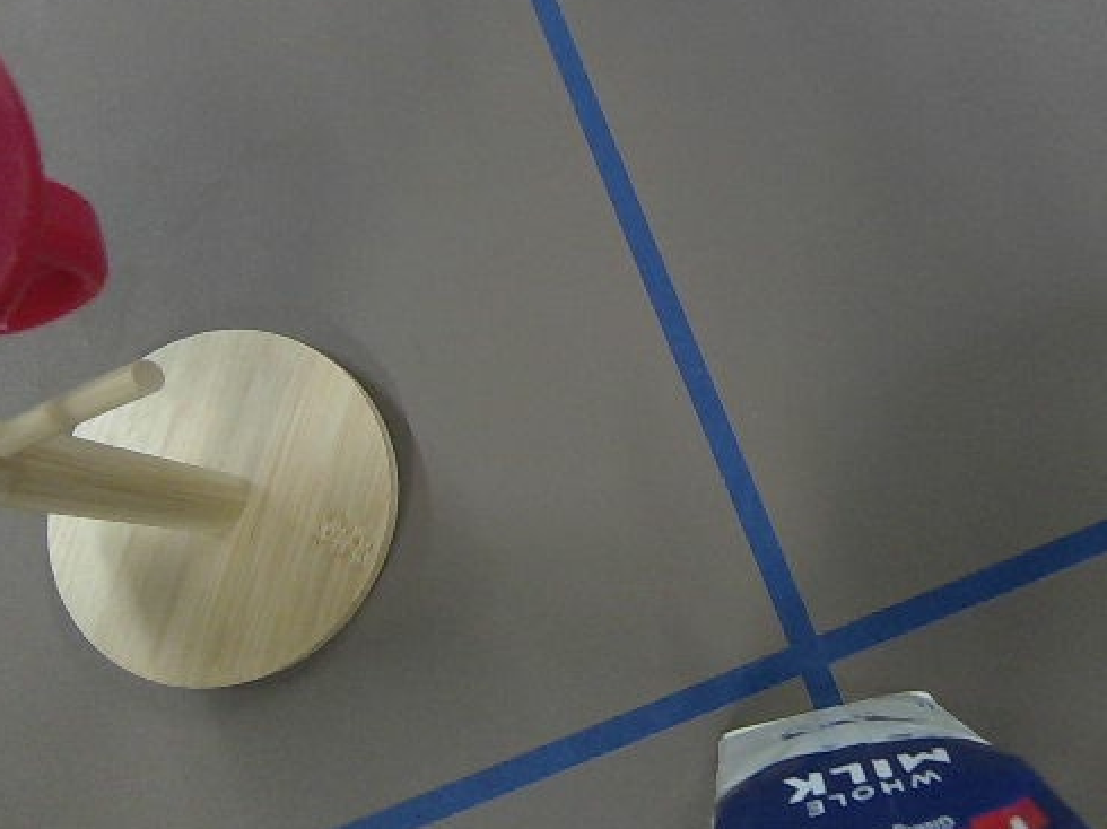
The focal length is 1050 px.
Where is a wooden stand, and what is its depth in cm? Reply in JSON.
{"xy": [224, 507], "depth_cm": 36.4}
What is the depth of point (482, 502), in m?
0.385
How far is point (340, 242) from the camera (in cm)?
41.3
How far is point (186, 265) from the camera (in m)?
0.415
